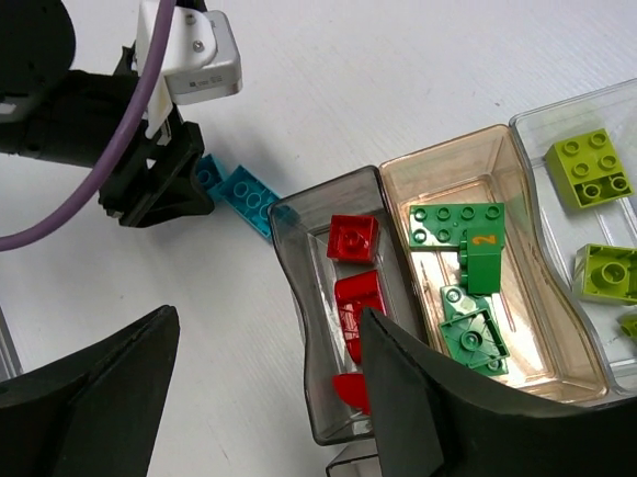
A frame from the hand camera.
Question: If the small green brick seen at (x=438, y=225) were nudged slightly leftward in the image, would it get farther sideways from the green lego seen at (x=584, y=165)?
Answer: Yes.

Question: If I nudge the small green brick seen at (x=438, y=225) closer to the green lego seen at (x=584, y=165), which way does it travel in the photo, left or right?
Answer: Right.

